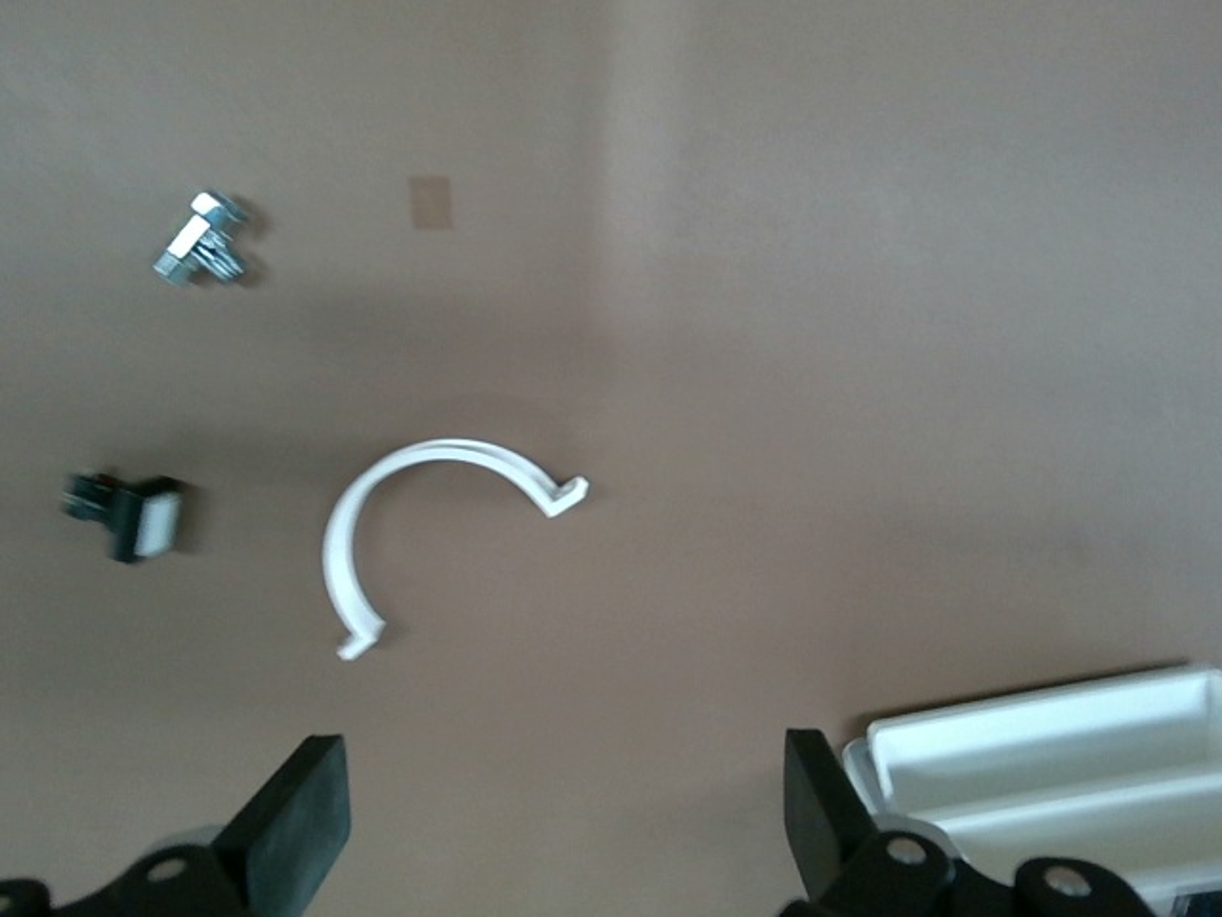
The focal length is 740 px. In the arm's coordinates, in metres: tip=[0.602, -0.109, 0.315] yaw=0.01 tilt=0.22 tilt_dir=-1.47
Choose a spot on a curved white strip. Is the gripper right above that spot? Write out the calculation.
Curved white strip: at (554, 497)
Where the gripper would land: (588, 412)
Gap right in the image ≈ -0.024 m
Gap up in the image ≈ -0.053 m
Image right, in the arm's axes = (cos(yaw), sin(yaw)) = (cos(0.01), sin(0.01)) = (1.000, 0.010)
Image up, in the arm's axes = (-sin(yaw), cos(yaw)) = (-0.010, 1.000)
Move = gap right × image right + gap up × image up = -0.024 × (1.000, 0.010) + (-0.053) × (-0.010, 1.000) = (-0.023, -0.053) m
Goal = tip + move = (0.602, -0.109) + (-0.023, -0.053) = (0.579, -0.162) m
Length of the move = √((-0.023)² + (-0.053)²) = 0.058 m
Lined up (within 0.02 m)? 0.058 ≥ 0.02, so no
